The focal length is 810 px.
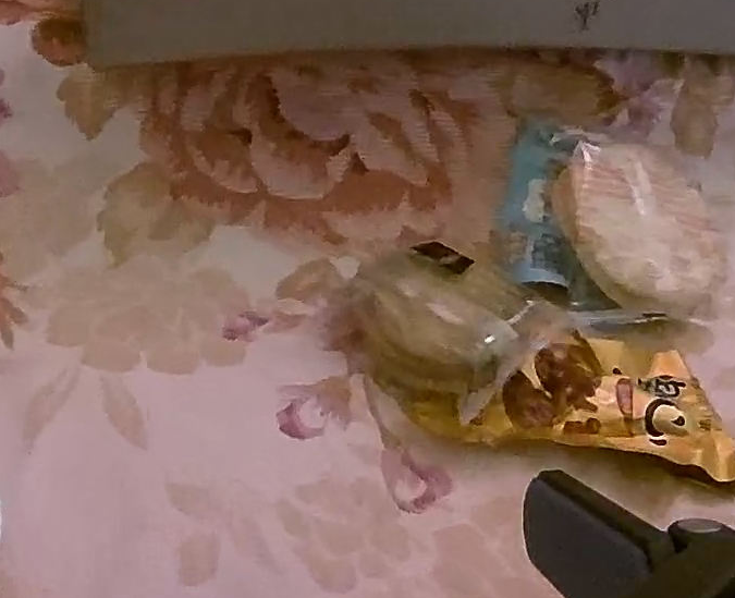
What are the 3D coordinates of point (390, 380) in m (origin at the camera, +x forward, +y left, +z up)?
(0.255, -0.007, -0.026)

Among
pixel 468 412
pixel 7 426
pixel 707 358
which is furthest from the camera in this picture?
pixel 707 358

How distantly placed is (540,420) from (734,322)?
0.116m

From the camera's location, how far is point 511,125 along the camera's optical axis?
328 millimetres

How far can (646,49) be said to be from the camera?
12.39 inches

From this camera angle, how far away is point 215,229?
0.951 ft

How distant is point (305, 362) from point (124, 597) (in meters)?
0.099

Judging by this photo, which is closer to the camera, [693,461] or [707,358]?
[693,461]

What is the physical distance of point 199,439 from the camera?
0.739 feet

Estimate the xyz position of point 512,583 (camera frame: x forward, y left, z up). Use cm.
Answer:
(20.8, -4.0, -7.6)

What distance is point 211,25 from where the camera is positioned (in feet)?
0.815

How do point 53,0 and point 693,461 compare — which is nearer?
point 693,461

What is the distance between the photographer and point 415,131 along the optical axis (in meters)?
0.316

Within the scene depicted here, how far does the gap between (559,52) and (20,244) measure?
0.226 m

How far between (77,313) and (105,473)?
67 millimetres

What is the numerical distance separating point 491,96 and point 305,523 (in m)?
0.193

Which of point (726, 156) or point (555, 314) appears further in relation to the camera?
point (726, 156)

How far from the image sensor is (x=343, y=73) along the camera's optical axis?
304 mm

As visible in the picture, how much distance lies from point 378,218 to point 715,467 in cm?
15.2

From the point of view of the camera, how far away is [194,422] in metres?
0.229

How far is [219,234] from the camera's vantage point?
0.290 metres

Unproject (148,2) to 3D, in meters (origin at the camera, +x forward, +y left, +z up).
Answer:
(0.235, 0.066, 0.092)

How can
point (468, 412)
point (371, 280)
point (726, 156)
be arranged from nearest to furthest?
point (468, 412), point (371, 280), point (726, 156)
